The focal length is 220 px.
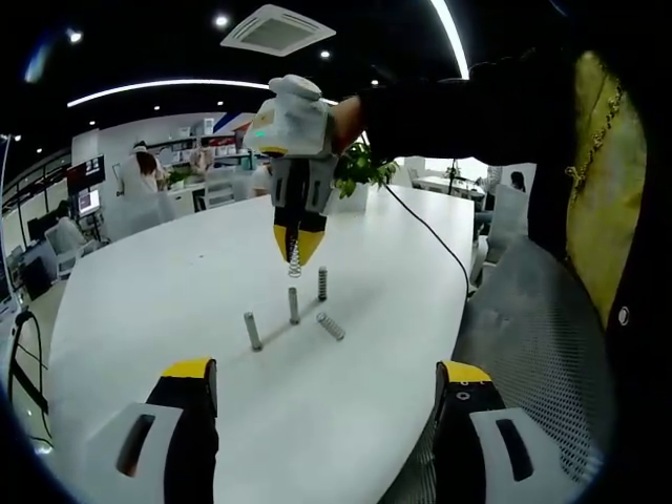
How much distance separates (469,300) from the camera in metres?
0.356

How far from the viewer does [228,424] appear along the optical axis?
16.6 cm

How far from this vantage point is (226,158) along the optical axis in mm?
4701

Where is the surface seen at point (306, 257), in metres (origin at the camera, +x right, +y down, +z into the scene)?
(-0.029, -0.004, 0.257)

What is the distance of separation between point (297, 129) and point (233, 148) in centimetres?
587.5

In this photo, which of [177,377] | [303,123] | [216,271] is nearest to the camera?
[177,377]

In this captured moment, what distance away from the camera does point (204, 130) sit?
4207 mm

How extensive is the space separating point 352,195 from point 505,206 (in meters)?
0.950

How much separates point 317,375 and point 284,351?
2.31 inches

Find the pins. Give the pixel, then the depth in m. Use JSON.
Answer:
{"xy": [295, 305], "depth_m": 0.305}

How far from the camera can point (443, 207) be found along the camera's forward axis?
1.167 metres

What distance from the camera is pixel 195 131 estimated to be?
4.124 meters

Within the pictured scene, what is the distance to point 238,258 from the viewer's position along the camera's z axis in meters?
0.517

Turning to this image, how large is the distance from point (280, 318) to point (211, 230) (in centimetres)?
58.0

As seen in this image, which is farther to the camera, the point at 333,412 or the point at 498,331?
the point at 498,331

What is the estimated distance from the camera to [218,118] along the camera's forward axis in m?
4.390

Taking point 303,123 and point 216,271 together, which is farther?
point 216,271

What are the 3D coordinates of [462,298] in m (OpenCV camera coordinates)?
(0.254, 0.073, 0.370)
